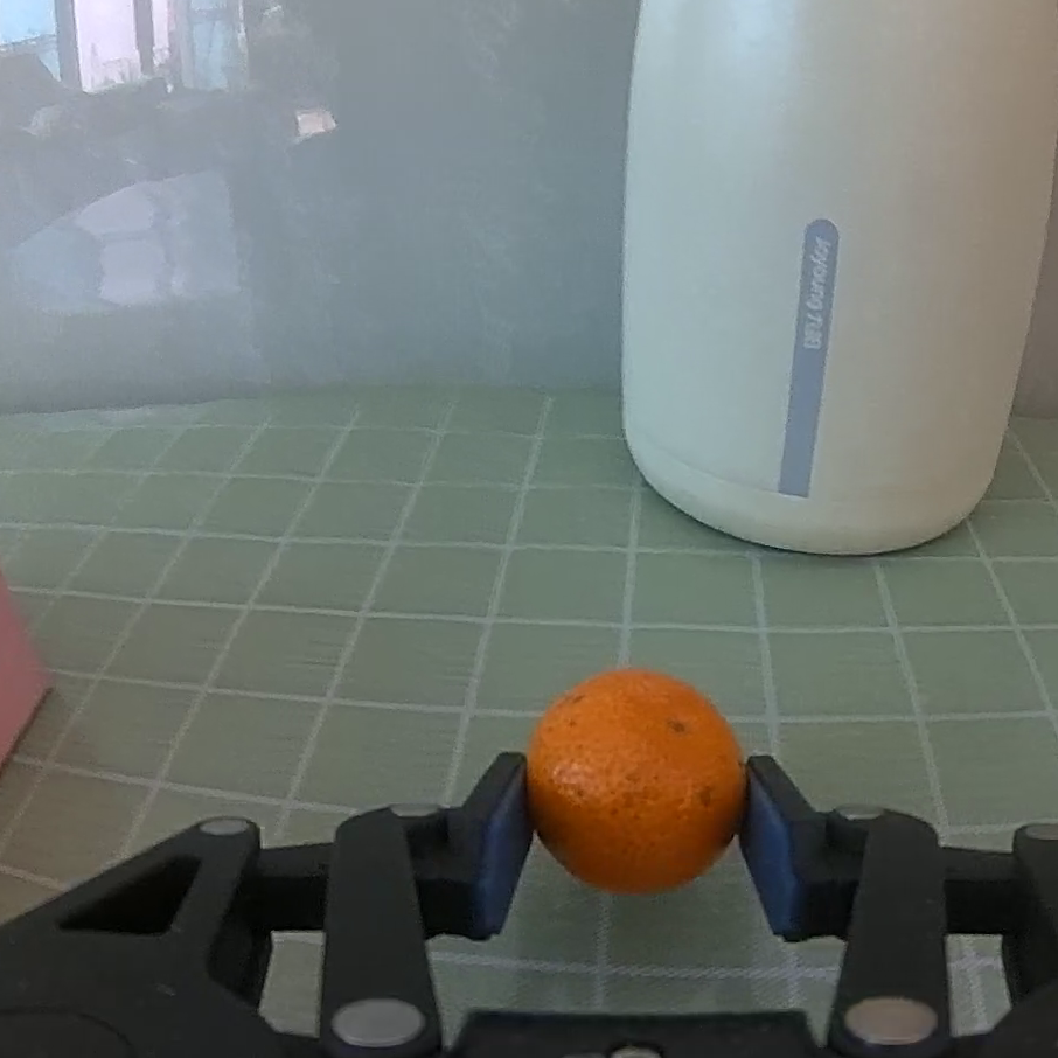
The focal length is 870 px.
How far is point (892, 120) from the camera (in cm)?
17.8
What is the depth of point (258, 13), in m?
0.27
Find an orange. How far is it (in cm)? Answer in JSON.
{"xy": [634, 763], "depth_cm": 11.5}
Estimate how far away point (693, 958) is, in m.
0.15
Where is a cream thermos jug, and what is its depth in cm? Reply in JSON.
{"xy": [848, 25], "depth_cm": 16.9}
